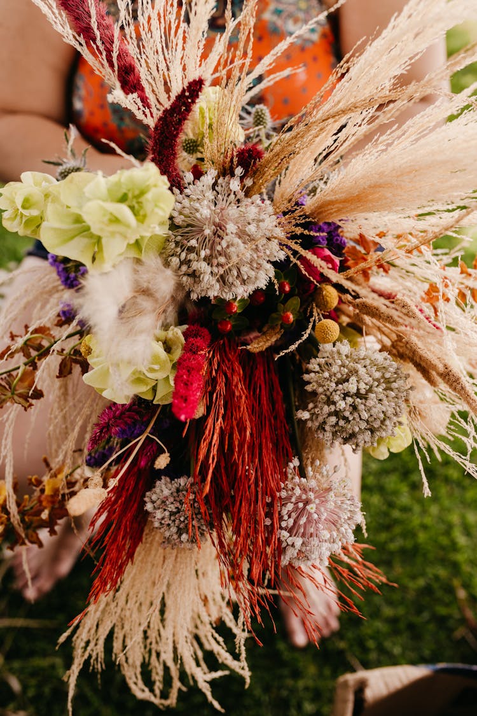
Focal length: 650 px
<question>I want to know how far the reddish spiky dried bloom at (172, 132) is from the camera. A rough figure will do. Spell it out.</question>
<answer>forty centimetres</answer>
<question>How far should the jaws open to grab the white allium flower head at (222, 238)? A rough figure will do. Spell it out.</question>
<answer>seven centimetres</answer>
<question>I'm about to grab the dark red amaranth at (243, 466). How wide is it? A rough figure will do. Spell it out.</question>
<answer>seven centimetres</answer>
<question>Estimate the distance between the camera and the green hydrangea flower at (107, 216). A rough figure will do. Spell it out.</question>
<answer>thirty-seven centimetres</answer>
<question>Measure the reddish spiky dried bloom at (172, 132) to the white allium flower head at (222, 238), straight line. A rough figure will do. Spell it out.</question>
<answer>seven centimetres</answer>
